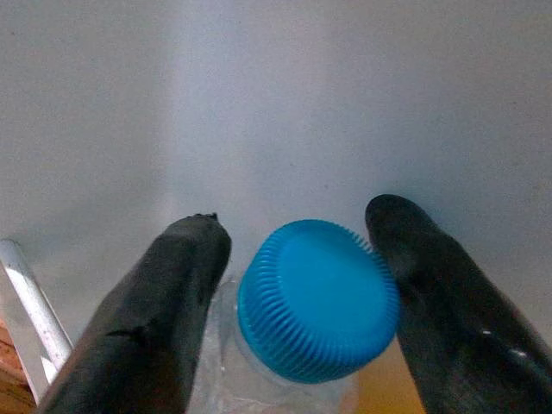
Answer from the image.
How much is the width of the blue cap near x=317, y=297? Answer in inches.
Roughly 1.3 inches.
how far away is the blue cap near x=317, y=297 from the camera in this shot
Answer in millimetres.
It's 72 millimetres away.
